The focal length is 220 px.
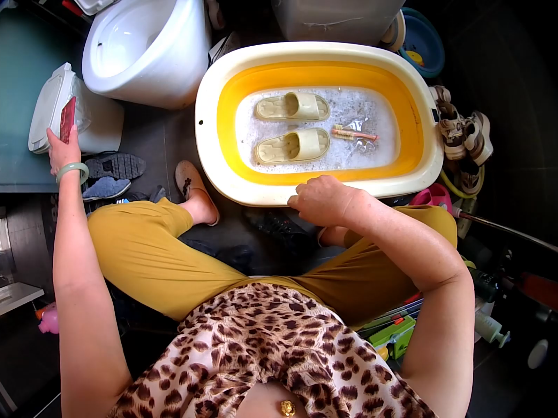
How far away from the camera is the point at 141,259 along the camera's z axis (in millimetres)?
303

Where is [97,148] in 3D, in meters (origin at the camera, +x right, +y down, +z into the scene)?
(-0.693, -0.238, 0.583)

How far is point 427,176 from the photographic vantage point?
21.22 inches

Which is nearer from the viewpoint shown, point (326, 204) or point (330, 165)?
point (326, 204)

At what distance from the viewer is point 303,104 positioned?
0.621 metres

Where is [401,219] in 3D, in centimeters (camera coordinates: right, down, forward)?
(17.1, 1.5, 26.2)

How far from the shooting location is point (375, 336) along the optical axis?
0.469 m

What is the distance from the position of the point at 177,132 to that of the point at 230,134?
0.792 ft

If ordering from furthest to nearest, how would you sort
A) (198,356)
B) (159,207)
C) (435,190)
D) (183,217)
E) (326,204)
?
(435,190) → (183,217) → (159,207) → (326,204) → (198,356)

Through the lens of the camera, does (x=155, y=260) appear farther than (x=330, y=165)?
No

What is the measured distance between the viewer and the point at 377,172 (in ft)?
2.123

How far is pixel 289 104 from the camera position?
26.45 inches

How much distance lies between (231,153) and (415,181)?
0.560 m

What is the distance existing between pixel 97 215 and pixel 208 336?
26.2 centimetres

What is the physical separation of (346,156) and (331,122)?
0.422 ft

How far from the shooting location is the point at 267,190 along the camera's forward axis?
538 mm

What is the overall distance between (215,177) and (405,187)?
527 mm

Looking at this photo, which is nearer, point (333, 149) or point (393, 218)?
point (393, 218)

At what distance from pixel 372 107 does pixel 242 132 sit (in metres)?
0.500

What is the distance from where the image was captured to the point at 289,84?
657 mm

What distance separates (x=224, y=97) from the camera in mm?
575

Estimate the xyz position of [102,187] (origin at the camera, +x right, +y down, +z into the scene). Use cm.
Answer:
(-64.9, -8.1, 59.3)

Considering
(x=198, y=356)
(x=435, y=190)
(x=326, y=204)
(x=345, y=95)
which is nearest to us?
(x=198, y=356)
